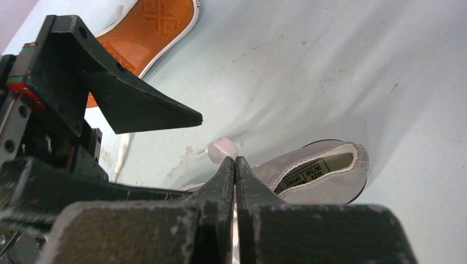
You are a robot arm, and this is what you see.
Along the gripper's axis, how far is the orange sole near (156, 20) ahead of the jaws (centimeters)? 20.8 cm
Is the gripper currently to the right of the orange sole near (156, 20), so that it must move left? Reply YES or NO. YES
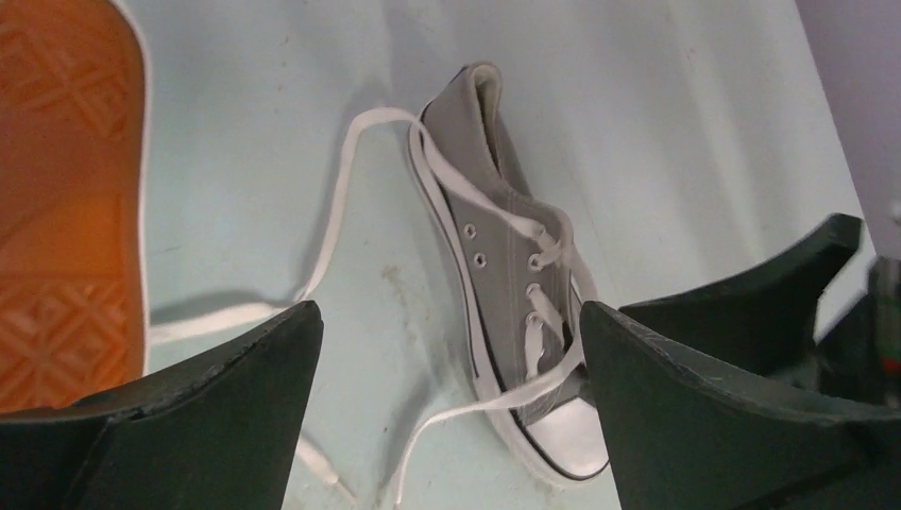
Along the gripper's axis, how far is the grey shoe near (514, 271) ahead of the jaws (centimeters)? 7.2 cm
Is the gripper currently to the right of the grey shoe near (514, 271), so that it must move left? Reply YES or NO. NO
